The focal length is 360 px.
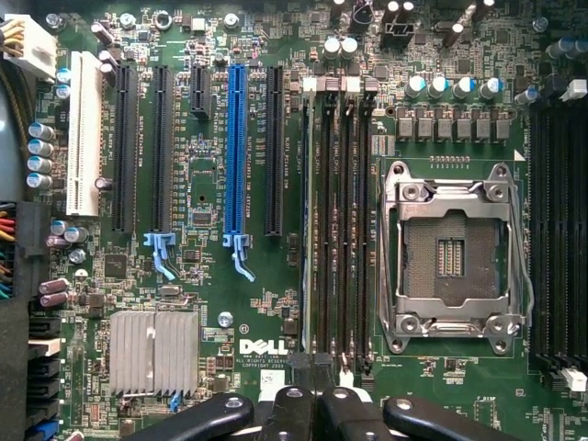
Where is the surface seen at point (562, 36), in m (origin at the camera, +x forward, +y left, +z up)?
(0.200, -0.151, 0.105)

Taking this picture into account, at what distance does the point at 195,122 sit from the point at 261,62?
5.0 centimetres

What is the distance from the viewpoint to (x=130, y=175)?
19.6 cm

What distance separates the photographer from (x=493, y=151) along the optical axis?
19.9cm

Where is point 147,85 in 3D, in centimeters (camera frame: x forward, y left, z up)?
(20.2, 8.2, 7.8)

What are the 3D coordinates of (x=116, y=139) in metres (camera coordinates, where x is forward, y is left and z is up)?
(0.194, 0.096, 0.046)

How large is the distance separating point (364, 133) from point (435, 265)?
0.266 feet

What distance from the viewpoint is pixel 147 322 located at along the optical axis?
189 millimetres

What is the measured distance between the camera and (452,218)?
195 millimetres

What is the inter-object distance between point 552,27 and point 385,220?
5.69 inches

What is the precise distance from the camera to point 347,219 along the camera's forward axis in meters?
0.197

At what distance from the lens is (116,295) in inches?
7.86

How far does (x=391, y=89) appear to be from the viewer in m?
0.200

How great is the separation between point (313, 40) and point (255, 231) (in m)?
0.112

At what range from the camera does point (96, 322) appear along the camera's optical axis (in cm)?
19.9

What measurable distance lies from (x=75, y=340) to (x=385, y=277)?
174mm

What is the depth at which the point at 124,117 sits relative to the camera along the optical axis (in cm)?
19.2

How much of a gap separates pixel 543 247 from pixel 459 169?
0.203 ft
